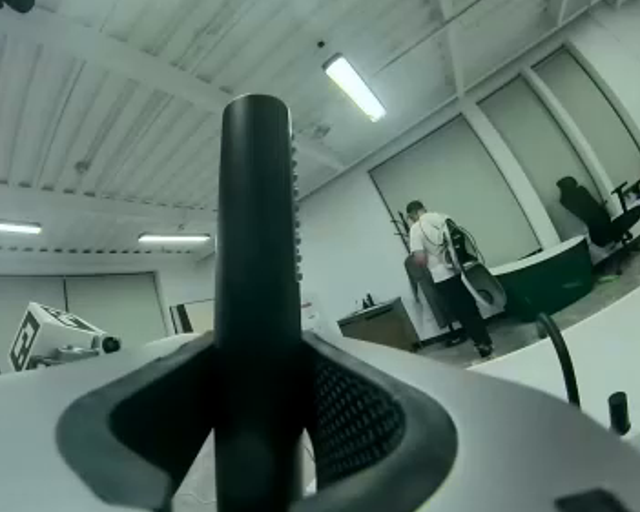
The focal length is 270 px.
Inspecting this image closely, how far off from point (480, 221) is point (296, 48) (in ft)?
9.463

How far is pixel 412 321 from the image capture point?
3633 mm

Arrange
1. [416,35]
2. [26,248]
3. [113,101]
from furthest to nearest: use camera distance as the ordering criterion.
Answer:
[26,248] → [416,35] → [113,101]

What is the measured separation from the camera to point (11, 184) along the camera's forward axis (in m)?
1.499

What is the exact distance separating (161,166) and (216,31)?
151.7 cm

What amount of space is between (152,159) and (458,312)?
10.442ft

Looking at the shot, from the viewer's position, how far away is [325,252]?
13.568 feet

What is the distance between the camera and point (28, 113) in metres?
1.066

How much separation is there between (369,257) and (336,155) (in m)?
1.456

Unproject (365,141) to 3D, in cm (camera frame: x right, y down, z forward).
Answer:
(66.0, -153.1, 355.5)

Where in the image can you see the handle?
(254, 276)

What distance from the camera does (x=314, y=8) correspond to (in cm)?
138.9

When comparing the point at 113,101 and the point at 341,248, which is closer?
the point at 113,101

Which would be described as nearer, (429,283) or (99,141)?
(99,141)

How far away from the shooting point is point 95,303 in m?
3.558

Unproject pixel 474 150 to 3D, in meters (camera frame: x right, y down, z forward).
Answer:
(2.009, -1.244, 3.192)

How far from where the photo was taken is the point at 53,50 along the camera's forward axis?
2.699 feet

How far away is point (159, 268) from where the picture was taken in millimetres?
4564
